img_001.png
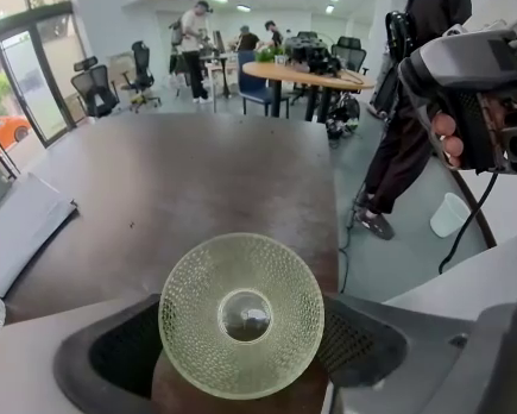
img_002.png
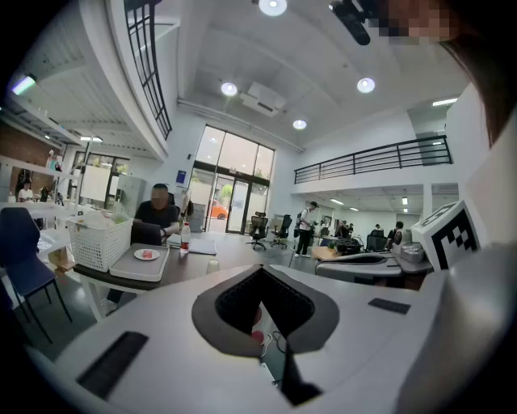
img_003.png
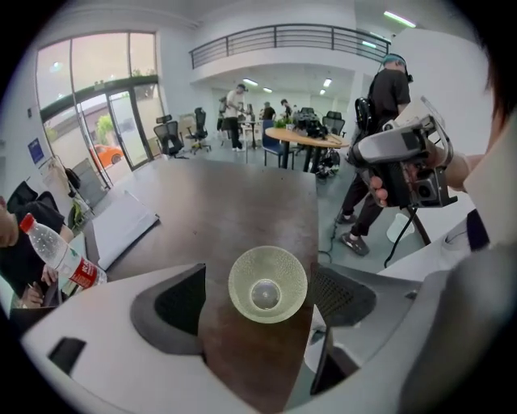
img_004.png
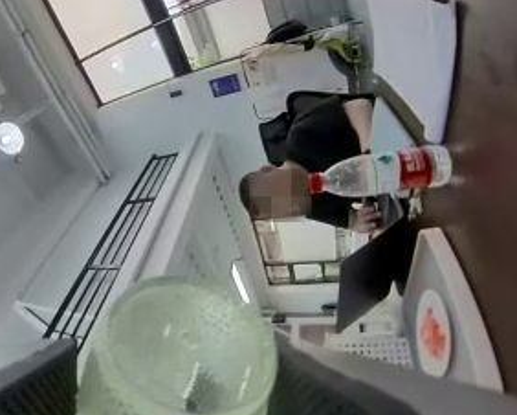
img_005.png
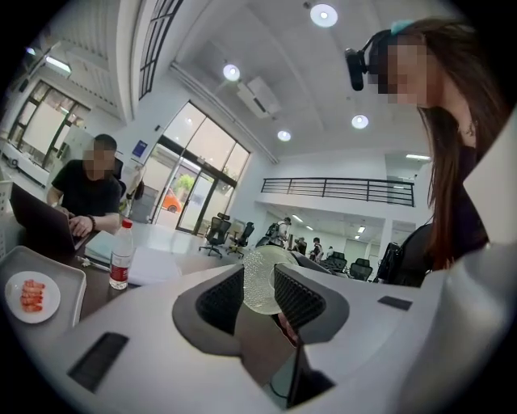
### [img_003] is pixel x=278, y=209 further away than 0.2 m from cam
yes

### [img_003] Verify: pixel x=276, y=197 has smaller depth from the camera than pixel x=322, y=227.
yes

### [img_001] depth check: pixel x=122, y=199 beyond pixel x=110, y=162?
no

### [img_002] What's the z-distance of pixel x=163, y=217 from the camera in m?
1.108

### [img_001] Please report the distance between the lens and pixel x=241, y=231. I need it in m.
0.215

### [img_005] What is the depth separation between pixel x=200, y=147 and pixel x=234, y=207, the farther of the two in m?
0.964

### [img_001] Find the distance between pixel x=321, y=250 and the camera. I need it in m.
0.203

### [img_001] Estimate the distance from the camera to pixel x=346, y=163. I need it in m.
1.684

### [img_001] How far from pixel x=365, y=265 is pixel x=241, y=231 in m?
1.085

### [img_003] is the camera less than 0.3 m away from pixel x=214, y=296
yes

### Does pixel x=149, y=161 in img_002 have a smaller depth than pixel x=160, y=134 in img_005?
no

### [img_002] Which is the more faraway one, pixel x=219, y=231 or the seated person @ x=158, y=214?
pixel x=219, y=231

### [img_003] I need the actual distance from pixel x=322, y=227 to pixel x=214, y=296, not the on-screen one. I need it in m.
1.300

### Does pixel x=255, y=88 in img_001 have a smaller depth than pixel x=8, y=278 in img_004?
yes

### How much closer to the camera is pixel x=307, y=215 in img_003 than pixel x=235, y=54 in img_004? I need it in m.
3.403

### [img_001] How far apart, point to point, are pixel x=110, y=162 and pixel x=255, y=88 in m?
1.764

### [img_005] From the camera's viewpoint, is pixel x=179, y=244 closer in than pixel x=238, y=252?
yes

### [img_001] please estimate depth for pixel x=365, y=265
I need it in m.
0.999

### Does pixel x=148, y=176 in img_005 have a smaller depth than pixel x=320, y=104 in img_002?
yes

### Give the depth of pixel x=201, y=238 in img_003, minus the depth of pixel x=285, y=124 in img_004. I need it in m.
-1.204

